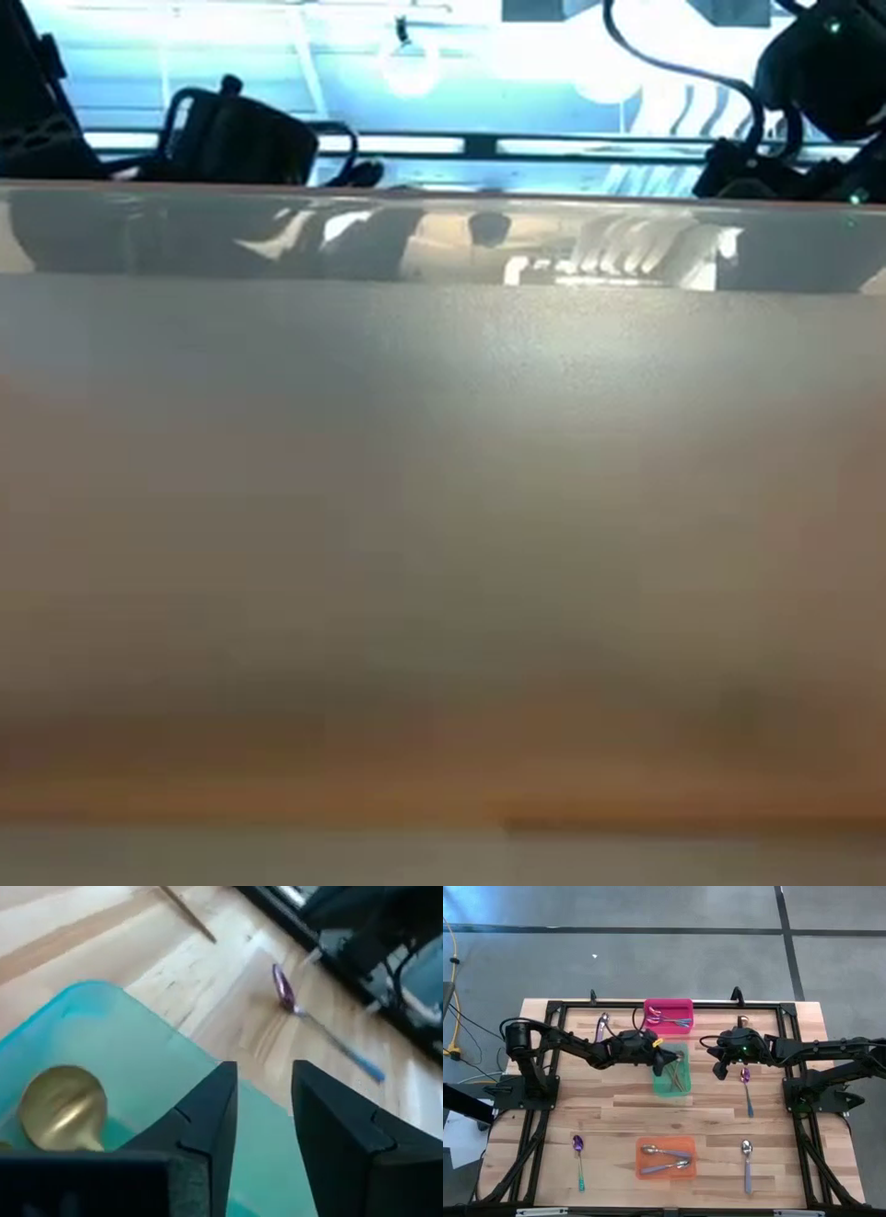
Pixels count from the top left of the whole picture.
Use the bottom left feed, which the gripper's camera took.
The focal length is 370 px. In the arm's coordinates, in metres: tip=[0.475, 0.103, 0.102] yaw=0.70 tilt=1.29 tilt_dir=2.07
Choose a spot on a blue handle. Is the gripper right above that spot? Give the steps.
Blue handle: pixel (364, 1065)
Spot straight below the gripper: (119, 1211)
Error right in the picture ≈ 0.225 m
Error up in the picture ≈ 0.200 m
Picture right, in the arm's axes = (cos(yaw), sin(yaw)) = (cos(0.70), sin(0.70)) = (0.765, 0.644)
Picture up, in the arm's axes = (-sin(yaw), cos(yaw)) = (-0.644, 0.765)
Move = error right · picture right + error up · picture up = 0.225 · (0.765, 0.644) + 0.200 · (-0.644, 0.765) = (0.043, 0.298) m
New position = tip + move = (0.475, 0.103) + (0.043, 0.298) = (0.518, 0.401) m
Distance to move = √(0.043² + 0.298²) = 0.301 m
Lined up (within 0.02 m)? 0.301 ≥ 0.02, so no
